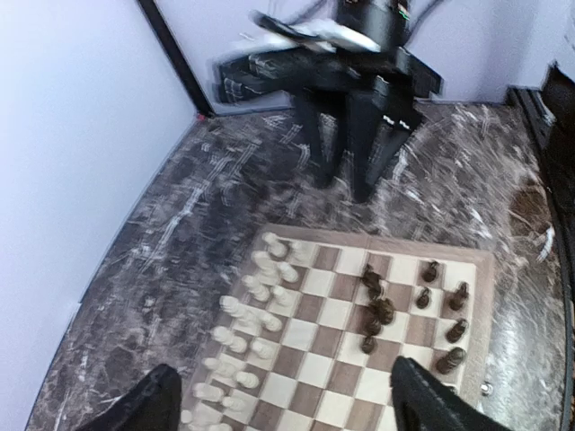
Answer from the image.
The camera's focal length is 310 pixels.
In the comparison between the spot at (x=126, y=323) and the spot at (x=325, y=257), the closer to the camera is the spot at (x=325, y=257).
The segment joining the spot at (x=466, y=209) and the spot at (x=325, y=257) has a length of 195mm.
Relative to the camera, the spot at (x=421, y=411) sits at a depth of 67mm.
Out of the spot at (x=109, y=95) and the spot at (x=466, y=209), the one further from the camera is the spot at (x=109, y=95).
